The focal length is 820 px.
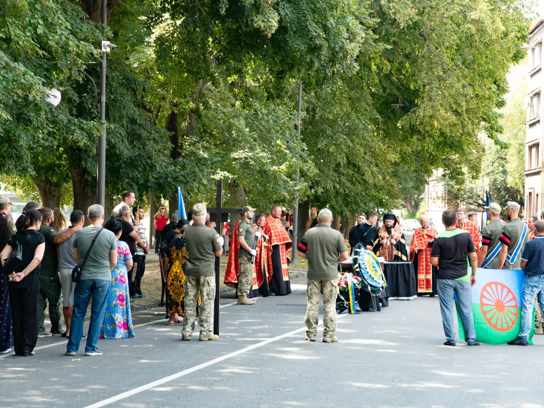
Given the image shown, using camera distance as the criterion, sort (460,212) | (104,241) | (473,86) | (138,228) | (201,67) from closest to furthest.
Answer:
(104,241)
(138,228)
(460,212)
(201,67)
(473,86)

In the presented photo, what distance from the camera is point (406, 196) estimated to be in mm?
55048

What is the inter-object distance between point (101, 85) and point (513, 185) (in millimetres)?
57834

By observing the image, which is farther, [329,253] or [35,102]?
[35,102]

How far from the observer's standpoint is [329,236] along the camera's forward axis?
1093 cm

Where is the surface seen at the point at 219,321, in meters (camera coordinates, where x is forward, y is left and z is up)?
(12.60, 0.81, -1.81)

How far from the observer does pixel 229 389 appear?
769 cm

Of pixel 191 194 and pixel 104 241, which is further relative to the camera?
pixel 191 194

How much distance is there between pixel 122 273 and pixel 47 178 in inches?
695

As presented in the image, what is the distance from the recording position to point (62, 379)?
8152mm

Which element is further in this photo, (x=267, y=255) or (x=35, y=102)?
(x=267, y=255)

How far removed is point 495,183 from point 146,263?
2280 inches

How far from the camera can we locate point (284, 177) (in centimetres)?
2417

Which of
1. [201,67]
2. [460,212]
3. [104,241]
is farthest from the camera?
[201,67]

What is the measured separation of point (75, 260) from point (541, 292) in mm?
6142

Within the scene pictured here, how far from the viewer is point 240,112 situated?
79.0 ft

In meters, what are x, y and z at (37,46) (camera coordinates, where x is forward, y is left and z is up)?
(12.52, 3.59, 2.41)

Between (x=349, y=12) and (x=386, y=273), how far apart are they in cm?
625

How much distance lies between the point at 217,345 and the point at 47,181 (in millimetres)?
22984

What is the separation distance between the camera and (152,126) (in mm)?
19819

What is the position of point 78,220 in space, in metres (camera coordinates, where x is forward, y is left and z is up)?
(10.60, 2.50, -0.22)

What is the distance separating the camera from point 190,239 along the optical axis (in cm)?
1092

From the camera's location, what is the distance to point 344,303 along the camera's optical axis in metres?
14.4
